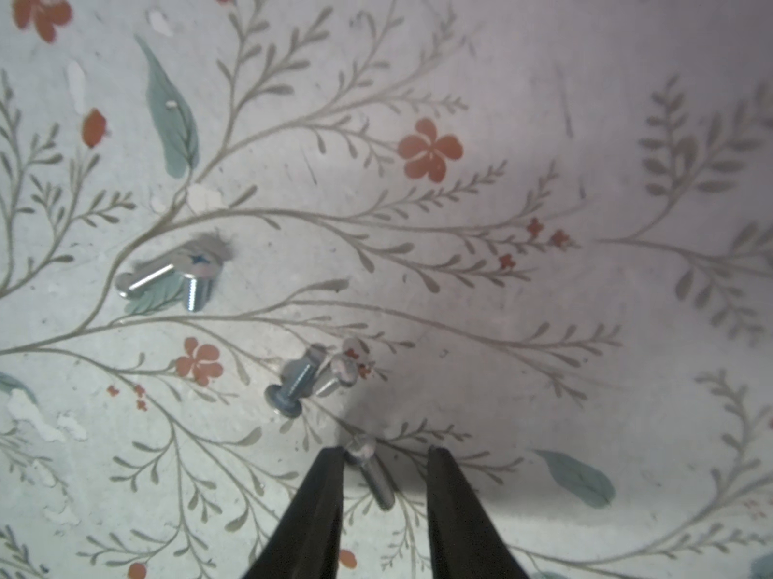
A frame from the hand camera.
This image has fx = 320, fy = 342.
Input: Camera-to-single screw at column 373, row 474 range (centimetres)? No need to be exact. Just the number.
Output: 10
